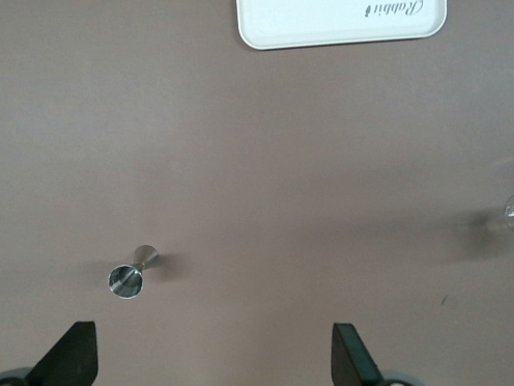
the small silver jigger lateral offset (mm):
left: 150
